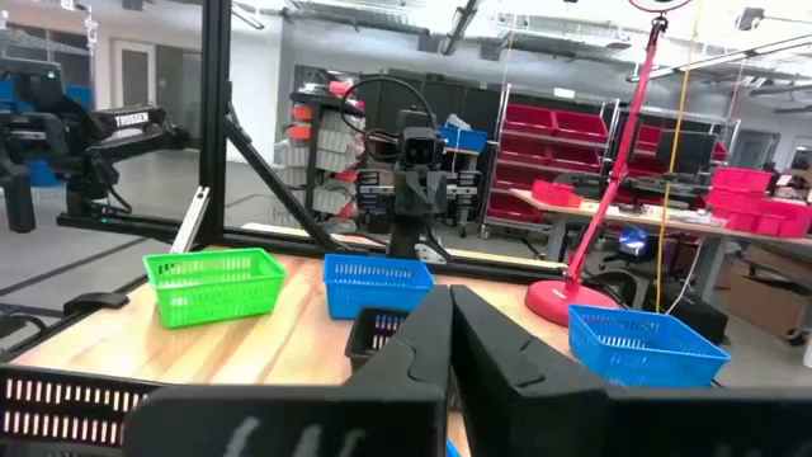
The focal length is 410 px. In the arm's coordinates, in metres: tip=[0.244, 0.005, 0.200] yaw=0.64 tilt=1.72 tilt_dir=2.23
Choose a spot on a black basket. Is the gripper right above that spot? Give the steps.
Black basket: at (66, 408)
Going straight down, the gripper lands: below the picture
Offset right in the picture ≈ -0.236 m
Offset up in the picture ≈ 0.156 m
Picture right, in the arm's axes = (cos(yaw), sin(yaw)) = (cos(0.64), sin(0.64)) = (0.802, 0.597)
Picture up, in the arm's axes = (-sin(yaw), cos(yaw)) = (-0.597, 0.802)
Move = offset right · picture right + offset up · picture up = -0.236 · (0.802, 0.597) + 0.156 · (-0.597, 0.802) = (-0.282, -0.016) m
Goal = tip + move = (0.244, 0.005) + (-0.282, -0.016) = (-0.038, -0.011) m
Length of the move = √((-0.282)² + (-0.016)²) = 0.282 m
Lined up (within 0.02 m)? 0.282 ≥ 0.02, so no
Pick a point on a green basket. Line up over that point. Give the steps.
Green basket: at (216, 284)
Going straight down, the gripper lands: below the picture
Offset right in the picture ≈ -0.217 m
Offset up in the picture ≈ 0.347 m
Picture right, in the arm's axes = (cos(yaw), sin(yaw)) = (cos(0.64), sin(0.64)) = (0.802, 0.597)
Picture up, in the arm's axes = (-sin(yaw), cos(yaw)) = (-0.597, 0.802)
Move = offset right · picture right + offset up · picture up = -0.217 · (0.802, 0.597) + 0.347 · (-0.597, 0.802) = (-0.381, 0.149) m
Goal = tip + move = (0.244, 0.005) + (-0.381, 0.149) = (-0.137, 0.154) m
Length of the move = √((-0.381)² + 0.149²) = 0.409 m
Lined up already (within 0.02 m)? 0.409 ≥ 0.02, so no
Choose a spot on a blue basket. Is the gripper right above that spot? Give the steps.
Blue basket: at (647, 363)
Going straight down, the gripper lands: below the picture
Offset right in the picture ≈ 0.278 m
Offset up in the picture ≈ 0.311 m
Picture right, in the arm's axes = (cos(yaw), sin(yaw)) = (cos(0.64), sin(0.64)) = (0.802, 0.597)
Picture up, in the arm's axes = (-sin(yaw), cos(yaw)) = (-0.597, 0.802)
Move = offset right · picture right + offset up · picture up = 0.278 · (0.802, 0.597) + 0.311 · (-0.597, 0.802) = (0.037, 0.415) m
Goal = tip + move = (0.244, 0.005) + (0.037, 0.415) = (0.281, 0.420) m
Length of the move = √(0.037² + 0.415²) = 0.417 m
Lined up (within 0.02 m)? 0.417 ≥ 0.02, so no
